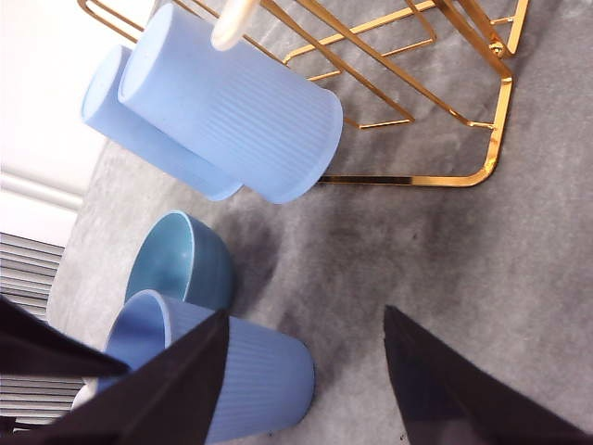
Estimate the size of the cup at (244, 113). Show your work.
Physical span ≈ 12.0 cm
Opposite edges: (135, 51), (328, 162)
Apparent span = √((328 - 135)² + (162 - 51)²) = 223 px
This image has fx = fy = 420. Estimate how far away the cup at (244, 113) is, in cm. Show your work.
Depth = focal length · physical span / apparent span = 420 · 12.0 / 223 = 22.6 cm
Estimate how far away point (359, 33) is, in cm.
33.2
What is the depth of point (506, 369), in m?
0.183
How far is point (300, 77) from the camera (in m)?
0.247
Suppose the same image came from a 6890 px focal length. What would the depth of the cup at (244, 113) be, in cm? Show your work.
Depth = focal length · physical span / apparent span = 6890 · 12.0 / 223 = 370.8 cm
